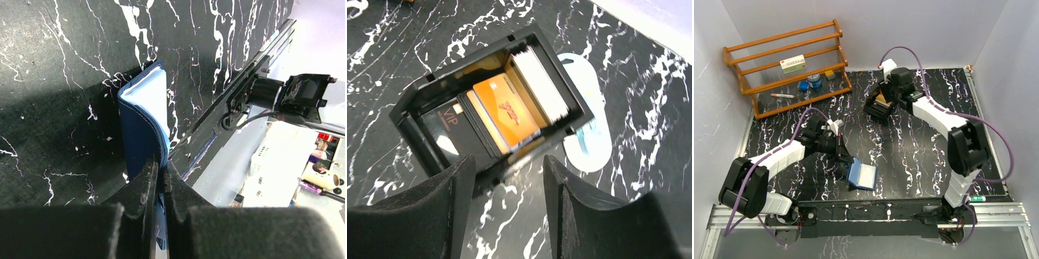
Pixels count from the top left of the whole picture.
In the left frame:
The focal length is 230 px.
Please estimate the fingertips' distance from the card holder at (139, 121). Measure in centimetres. Round it. Return JSON. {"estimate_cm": 3}
